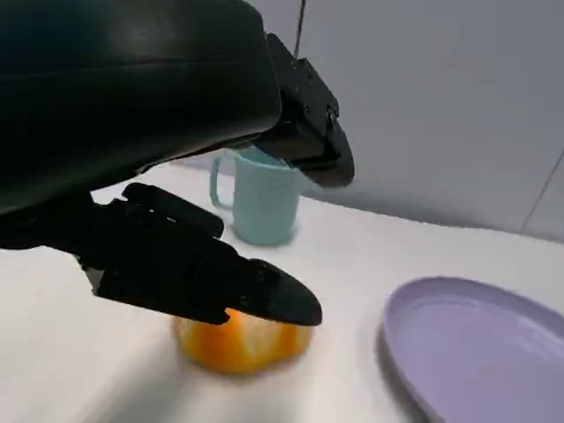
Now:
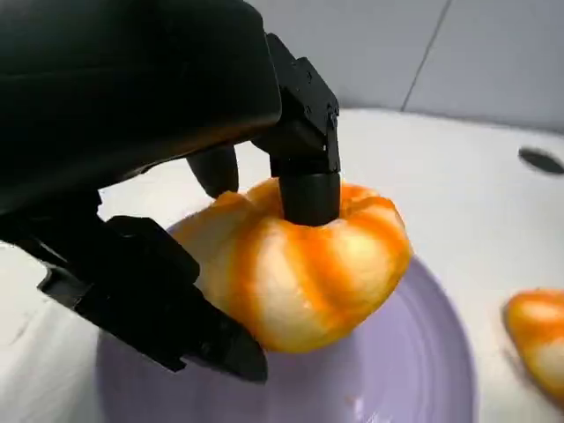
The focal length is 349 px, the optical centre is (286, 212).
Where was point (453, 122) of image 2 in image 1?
out of view
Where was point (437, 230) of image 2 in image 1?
out of view
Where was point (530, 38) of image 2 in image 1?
out of view
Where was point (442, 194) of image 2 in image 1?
out of view
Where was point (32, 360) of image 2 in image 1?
[326, 353]
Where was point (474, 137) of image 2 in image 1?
out of view
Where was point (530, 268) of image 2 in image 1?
out of view
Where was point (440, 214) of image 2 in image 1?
out of view
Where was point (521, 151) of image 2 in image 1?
out of view
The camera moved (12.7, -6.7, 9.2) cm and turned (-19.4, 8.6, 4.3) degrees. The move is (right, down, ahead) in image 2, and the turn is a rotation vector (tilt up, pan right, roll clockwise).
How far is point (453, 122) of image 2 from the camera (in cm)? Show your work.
In image 1: out of view, so can't triangulate
Estimated depth ≈ 41.9 cm
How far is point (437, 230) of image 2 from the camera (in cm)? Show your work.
In image 1: out of view, so can't triangulate
Estimated depth ≈ 28.7 cm
